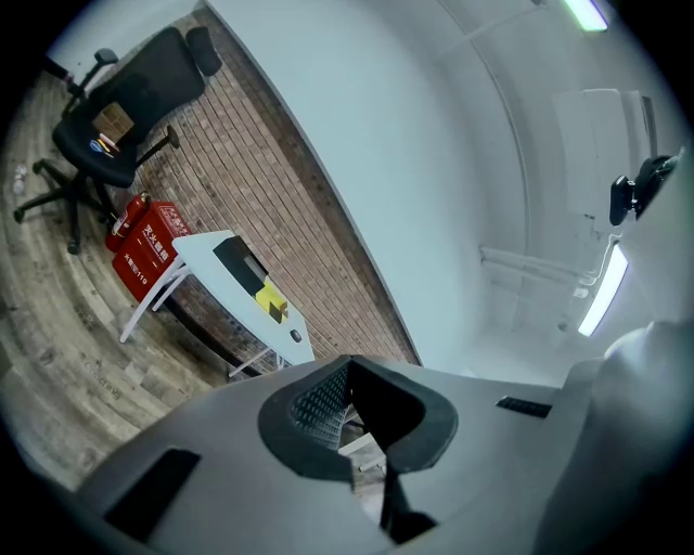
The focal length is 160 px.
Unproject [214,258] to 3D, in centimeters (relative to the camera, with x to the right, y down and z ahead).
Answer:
(-49.0, -6.7, 49.9)

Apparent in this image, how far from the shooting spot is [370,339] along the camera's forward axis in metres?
1.517

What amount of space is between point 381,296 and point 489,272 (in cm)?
173.4

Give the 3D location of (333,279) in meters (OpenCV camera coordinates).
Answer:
(-0.106, 0.017, 1.181)

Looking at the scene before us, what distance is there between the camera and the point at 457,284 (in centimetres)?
157.2

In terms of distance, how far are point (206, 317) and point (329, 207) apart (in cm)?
112.0

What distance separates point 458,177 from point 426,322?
56.13 inches

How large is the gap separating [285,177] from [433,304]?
64.11 inches

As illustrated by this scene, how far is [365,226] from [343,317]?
2.428 feet

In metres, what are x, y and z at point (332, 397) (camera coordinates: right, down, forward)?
(-0.009, 0.070, 0.081)

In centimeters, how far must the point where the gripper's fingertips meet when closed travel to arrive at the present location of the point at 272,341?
54.5

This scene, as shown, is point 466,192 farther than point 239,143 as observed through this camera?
Yes

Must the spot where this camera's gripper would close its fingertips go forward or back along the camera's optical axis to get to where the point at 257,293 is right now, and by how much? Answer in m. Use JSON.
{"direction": "forward", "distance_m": 0.519}

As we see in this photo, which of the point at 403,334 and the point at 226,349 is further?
the point at 403,334

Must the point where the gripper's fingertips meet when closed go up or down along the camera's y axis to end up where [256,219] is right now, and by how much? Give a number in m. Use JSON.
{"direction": "up", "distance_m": 0.396}

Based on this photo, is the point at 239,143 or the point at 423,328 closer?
the point at 239,143

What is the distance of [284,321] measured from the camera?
78.7 centimetres

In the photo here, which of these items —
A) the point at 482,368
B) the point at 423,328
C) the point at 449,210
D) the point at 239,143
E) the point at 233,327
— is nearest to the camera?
the point at 239,143

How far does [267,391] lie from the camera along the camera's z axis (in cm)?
6.2

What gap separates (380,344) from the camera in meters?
1.589

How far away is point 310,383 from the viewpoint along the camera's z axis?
0.235 ft

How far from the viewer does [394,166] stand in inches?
36.98

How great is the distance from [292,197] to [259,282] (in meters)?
0.588

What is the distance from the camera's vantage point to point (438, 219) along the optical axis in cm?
120.9

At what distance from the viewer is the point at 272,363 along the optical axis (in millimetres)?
1185

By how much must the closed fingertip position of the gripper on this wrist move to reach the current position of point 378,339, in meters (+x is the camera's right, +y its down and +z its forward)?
(0.302, 0.582, 1.452)

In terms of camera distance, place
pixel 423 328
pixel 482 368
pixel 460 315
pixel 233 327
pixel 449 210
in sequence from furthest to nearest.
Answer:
1. pixel 482 368
2. pixel 460 315
3. pixel 423 328
4. pixel 449 210
5. pixel 233 327
